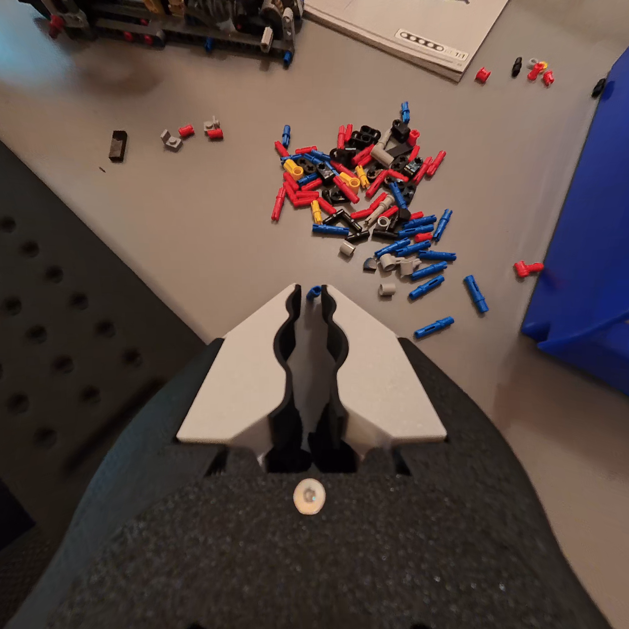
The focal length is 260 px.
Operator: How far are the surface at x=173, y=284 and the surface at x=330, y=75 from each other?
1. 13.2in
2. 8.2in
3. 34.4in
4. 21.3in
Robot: 2
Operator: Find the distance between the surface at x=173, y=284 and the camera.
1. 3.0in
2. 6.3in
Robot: 2
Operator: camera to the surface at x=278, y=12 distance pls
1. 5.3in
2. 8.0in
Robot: 2
